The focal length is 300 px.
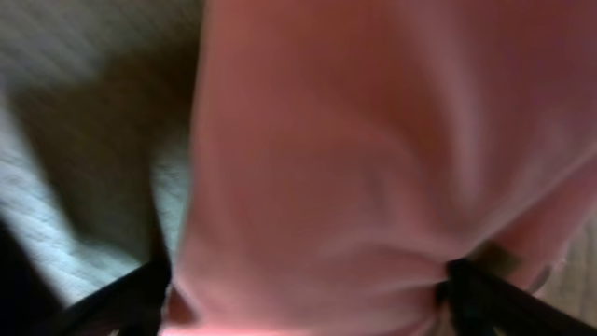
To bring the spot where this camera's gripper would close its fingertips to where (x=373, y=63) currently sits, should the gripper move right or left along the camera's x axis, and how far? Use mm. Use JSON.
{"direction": "right", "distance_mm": 19}

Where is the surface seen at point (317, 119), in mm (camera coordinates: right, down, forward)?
(4, -13, 79)

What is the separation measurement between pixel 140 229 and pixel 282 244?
0.04 meters

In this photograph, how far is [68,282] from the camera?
0.09m

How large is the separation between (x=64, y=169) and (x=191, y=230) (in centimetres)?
3.5

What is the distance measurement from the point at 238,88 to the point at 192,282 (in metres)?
0.06

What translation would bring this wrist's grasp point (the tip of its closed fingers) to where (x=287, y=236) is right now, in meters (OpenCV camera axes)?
(-0.003, -0.013, -0.004)

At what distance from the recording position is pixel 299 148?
0.265ft

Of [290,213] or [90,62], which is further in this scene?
[290,213]

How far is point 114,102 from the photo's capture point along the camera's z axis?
7.0cm

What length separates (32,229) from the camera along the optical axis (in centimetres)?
7.8

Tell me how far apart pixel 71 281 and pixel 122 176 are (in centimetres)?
3.9

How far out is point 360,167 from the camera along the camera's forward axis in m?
0.09

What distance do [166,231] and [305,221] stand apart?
4.1 cm

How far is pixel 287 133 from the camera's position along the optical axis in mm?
78

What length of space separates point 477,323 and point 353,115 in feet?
0.21

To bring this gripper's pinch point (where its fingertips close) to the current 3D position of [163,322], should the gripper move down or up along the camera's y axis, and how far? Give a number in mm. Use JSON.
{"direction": "down", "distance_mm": 18}

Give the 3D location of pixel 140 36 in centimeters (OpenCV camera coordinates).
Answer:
(-3.6, -2.9, 6.6)

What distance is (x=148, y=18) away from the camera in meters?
0.07

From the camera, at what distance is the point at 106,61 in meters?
0.07

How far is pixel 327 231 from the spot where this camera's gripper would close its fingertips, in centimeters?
1.8

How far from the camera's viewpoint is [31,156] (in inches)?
2.79

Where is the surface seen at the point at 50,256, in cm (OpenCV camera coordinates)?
(-6.9, 2.4, 8.3)

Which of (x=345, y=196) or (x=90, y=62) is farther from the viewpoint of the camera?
(x=345, y=196)
